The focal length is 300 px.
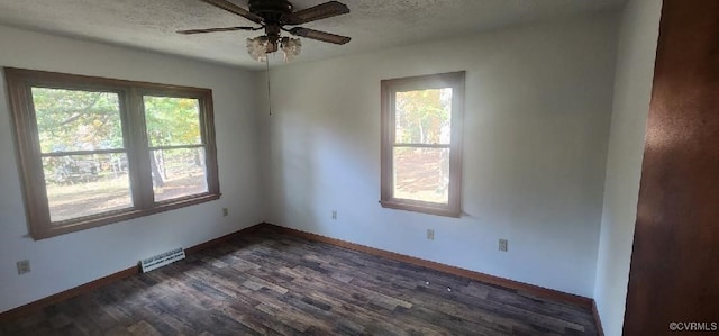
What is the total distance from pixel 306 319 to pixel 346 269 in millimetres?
915

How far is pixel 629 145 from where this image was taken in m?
1.75

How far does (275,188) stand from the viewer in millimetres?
4492

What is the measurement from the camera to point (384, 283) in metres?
2.96

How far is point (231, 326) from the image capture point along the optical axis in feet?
7.71

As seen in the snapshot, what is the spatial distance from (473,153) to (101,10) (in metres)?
3.15

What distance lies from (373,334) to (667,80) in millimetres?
2174

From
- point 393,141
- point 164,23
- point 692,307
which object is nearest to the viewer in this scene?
point 692,307

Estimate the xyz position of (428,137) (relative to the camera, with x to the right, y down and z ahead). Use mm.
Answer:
(728, -320, 3160)

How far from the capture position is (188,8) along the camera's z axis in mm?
2053

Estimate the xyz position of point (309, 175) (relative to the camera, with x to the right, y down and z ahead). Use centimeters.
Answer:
(-68, 11, 409)

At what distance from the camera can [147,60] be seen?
322cm

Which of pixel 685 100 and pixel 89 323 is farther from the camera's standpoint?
pixel 89 323

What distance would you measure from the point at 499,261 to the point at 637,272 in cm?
192

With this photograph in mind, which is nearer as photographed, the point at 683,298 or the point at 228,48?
the point at 683,298

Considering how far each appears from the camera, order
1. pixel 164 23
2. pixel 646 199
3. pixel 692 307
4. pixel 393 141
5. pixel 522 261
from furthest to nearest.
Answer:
pixel 393 141 > pixel 522 261 > pixel 164 23 > pixel 646 199 > pixel 692 307

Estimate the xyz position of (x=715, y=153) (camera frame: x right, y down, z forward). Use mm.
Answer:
(814, -33, 687)

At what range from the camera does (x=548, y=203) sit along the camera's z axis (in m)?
2.61

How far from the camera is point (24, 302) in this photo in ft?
8.33

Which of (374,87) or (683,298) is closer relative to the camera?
(683,298)

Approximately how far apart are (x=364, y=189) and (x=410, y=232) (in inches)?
29.2

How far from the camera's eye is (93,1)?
6.37ft

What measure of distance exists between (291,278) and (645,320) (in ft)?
9.05
